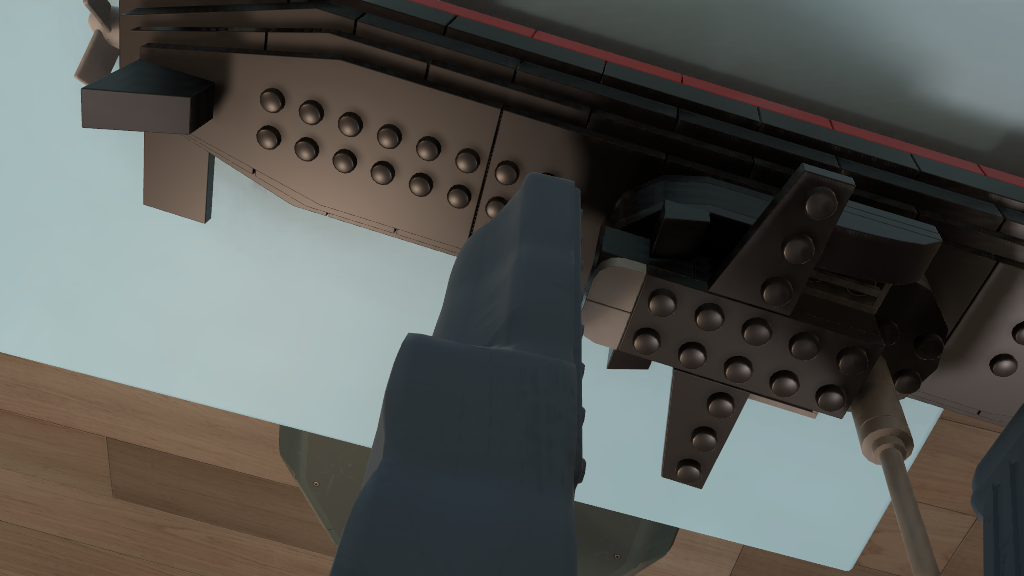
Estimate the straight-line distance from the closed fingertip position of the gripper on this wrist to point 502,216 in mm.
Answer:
19

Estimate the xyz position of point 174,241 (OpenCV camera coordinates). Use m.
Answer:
(-0.095, -0.013, 0.241)

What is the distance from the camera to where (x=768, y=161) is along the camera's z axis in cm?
16.2

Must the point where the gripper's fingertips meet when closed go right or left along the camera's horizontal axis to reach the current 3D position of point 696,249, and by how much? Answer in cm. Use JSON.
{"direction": "right", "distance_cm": 2.2}

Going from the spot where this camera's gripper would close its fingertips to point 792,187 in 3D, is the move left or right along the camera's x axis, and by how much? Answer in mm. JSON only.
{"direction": "right", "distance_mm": 33}

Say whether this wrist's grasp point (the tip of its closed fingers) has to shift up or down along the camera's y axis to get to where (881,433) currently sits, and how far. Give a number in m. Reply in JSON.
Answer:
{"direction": "down", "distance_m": 0.027}

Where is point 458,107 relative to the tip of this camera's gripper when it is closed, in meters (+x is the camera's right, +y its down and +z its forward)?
(-0.019, -0.030, 0.011)

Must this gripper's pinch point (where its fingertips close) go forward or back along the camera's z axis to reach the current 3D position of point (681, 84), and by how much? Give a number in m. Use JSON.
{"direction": "forward", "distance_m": 0.023}

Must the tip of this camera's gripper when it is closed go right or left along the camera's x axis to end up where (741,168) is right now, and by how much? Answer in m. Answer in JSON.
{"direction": "right", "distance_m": 0.035}

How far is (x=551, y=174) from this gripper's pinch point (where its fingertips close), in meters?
0.022

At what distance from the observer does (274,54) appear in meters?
0.163

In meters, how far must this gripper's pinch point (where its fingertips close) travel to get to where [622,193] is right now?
0.023

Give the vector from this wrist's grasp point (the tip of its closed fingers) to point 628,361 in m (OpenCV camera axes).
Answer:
(0.013, 0.018, 0.004)

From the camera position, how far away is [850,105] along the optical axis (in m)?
0.189

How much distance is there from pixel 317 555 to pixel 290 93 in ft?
4.570

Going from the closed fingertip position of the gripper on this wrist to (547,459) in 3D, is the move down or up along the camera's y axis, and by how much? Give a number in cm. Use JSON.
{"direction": "down", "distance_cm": 2.1}

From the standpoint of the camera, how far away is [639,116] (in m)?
0.163

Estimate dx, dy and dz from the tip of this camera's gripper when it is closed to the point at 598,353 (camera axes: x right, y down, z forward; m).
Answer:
(0.015, 0.022, 0.084)

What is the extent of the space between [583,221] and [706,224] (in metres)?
0.033

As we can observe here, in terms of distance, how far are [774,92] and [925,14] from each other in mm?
33
